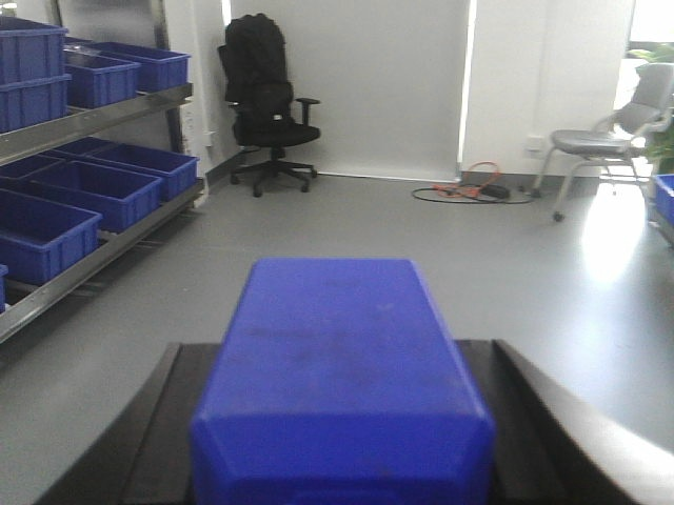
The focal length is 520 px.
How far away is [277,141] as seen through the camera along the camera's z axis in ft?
10.814

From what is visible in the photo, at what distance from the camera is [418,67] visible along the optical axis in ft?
11.116

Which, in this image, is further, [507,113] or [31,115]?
[507,113]

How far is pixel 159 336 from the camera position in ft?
6.224

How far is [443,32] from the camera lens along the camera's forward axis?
327.9cm

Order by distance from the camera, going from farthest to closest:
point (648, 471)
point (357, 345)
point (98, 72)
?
point (98, 72) → point (357, 345) → point (648, 471)

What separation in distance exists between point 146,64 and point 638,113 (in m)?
2.615

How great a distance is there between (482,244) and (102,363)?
178.4 cm

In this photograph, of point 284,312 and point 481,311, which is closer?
point 284,312

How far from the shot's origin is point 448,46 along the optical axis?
10.830 ft

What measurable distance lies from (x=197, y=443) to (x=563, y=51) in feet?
11.579

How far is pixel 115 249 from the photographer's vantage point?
2.198 m

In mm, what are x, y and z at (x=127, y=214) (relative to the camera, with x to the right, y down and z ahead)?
(-902, -87, 2259)

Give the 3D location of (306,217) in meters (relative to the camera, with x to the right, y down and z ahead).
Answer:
(-0.174, -0.099, 3.013)

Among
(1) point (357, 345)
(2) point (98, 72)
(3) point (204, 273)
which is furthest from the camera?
(3) point (204, 273)

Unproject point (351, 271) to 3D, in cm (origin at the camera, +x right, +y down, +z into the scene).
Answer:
(0.3, 0.8, 11.0)

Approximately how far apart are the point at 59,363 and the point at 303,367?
1960 mm

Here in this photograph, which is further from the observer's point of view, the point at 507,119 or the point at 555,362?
the point at 507,119

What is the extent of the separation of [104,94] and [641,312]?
2262 millimetres

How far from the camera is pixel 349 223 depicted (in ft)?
9.513

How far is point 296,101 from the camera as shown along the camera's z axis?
137.35 inches

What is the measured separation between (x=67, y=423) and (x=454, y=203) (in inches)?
92.80

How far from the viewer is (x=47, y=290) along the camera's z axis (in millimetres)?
1817
